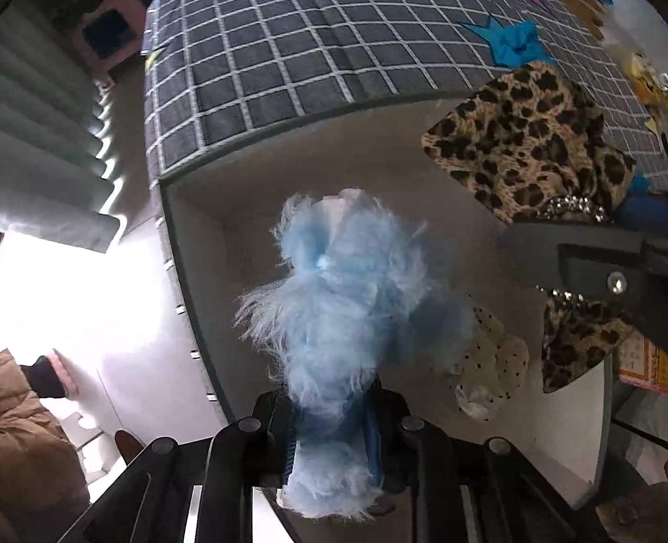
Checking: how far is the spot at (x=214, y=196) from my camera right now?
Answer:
15.3 cm
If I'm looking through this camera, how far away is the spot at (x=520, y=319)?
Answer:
19.3 cm
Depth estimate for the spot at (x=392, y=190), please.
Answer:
19.9 cm
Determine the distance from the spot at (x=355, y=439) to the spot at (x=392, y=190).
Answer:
16.6 cm
